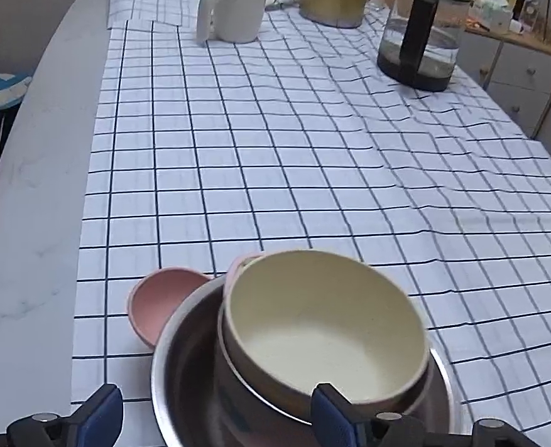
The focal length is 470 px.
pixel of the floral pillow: Not in this picture
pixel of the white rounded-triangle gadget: Not in the image
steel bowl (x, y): (x=186, y=415)
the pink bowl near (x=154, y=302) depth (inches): 12.7
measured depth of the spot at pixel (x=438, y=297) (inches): 17.2
